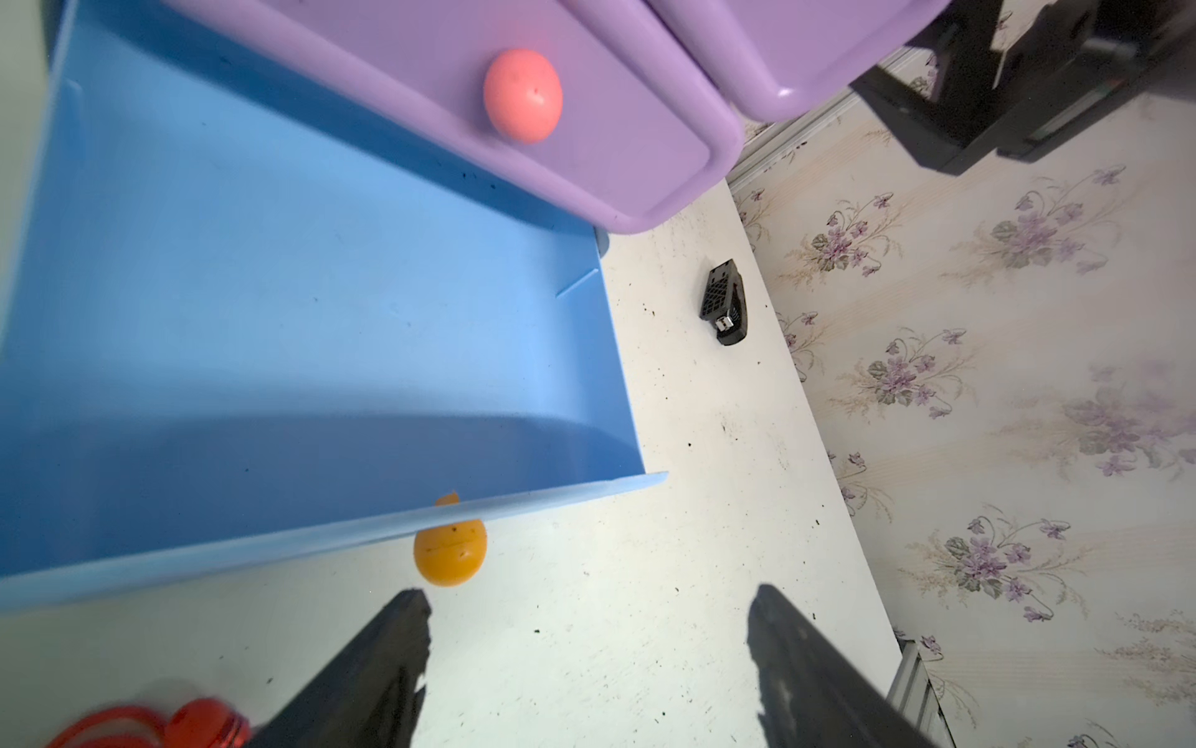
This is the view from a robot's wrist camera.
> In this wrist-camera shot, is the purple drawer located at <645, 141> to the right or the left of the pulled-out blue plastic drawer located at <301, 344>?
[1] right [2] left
1
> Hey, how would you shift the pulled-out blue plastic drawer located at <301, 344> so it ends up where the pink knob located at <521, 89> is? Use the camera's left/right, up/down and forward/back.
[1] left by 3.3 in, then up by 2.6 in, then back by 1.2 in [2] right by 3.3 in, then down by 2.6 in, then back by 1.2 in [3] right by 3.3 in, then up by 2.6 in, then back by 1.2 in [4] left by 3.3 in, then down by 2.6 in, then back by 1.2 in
3
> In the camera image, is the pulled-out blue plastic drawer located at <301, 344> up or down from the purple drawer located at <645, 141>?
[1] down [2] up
1
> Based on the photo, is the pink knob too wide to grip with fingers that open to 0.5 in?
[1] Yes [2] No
1
